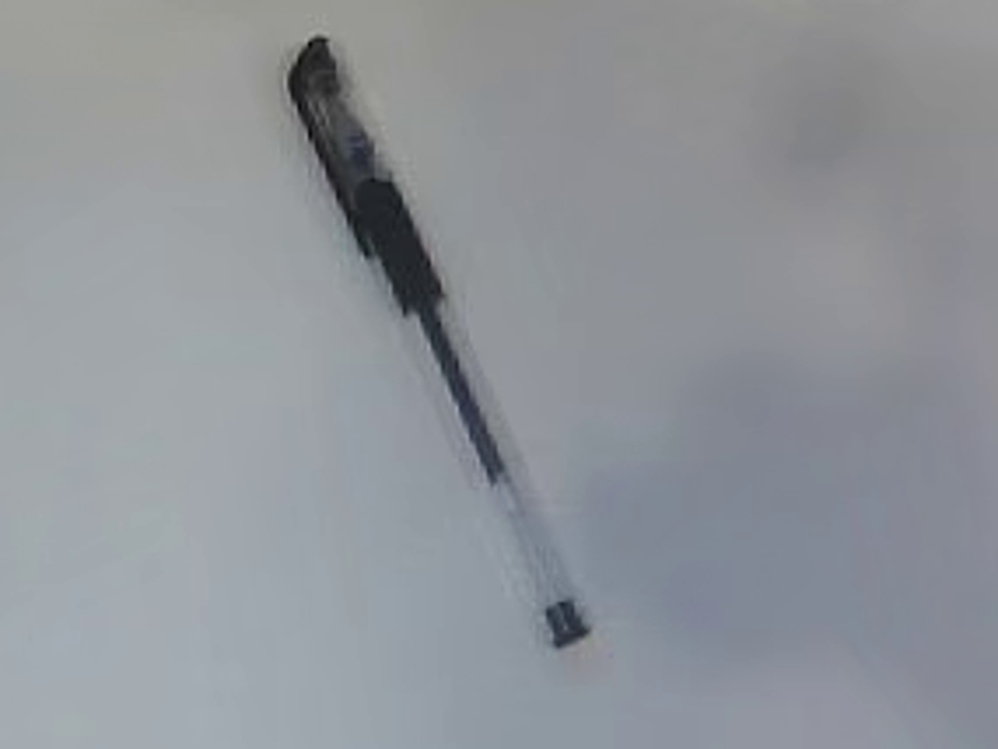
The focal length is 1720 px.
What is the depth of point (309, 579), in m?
0.370
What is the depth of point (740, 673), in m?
0.380
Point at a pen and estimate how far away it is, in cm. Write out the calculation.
Pixel: (358, 180)
Endpoints: (302, 57), (580, 637)
Size in pixels = sqrt((580 - 302)^2 + (637 - 57)^2) = 643 px
True size: about 14.8 cm
Depth = focal length * true size / size in pixels = 1720 * 14.8 / 643 = 39.6 cm
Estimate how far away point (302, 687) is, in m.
0.364
